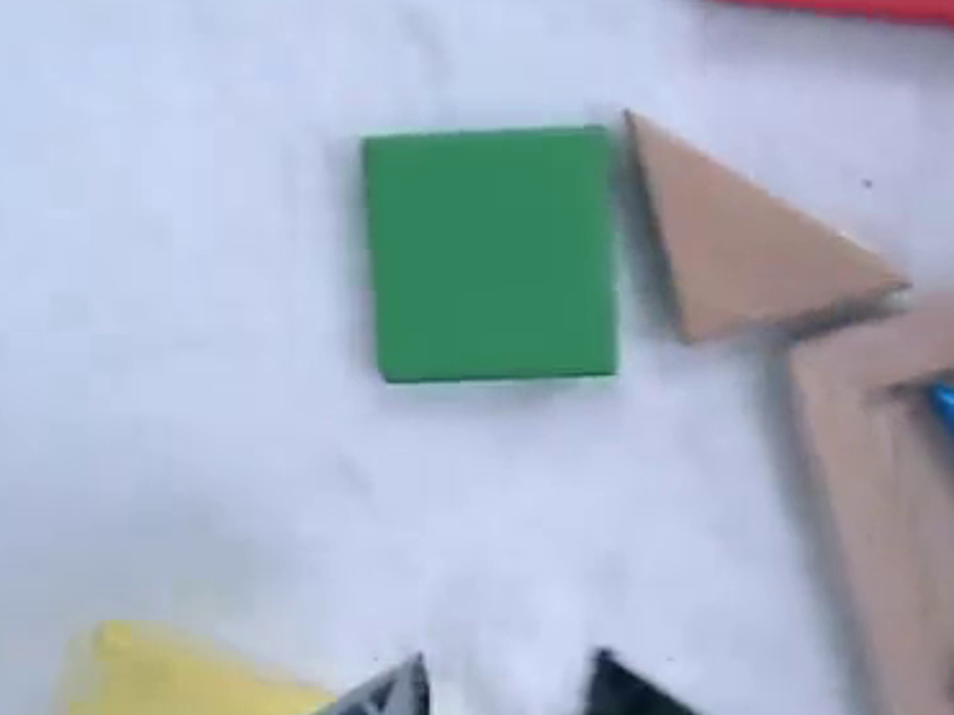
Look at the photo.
Q1. Which way, right or left in the camera's view, would the green square at 487,219 move if kicked on the side turned toward the tan triangle at 754,263?
A1. left

Q2. For someone facing the camera, would it be right to tell them the green square at 487,219 is on their left compared to the tan triangle at 754,263?
A2. no

Q3. If the photo were mistakenly rotated 180 degrees and then flipped top-to-bottom, which side of centre would the yellow triangle at 160,713 be on, left or right?
A3. right

Q4. The yellow triangle at 160,713 sits toward which compass direction, east or west, if this photo was taken with the camera level and looking south?
A4. east

Q5. Which of the yellow triangle at 160,713 or the tan triangle at 754,263 would a wiper moving downward from the image's top border reach sooner?
A5. the tan triangle

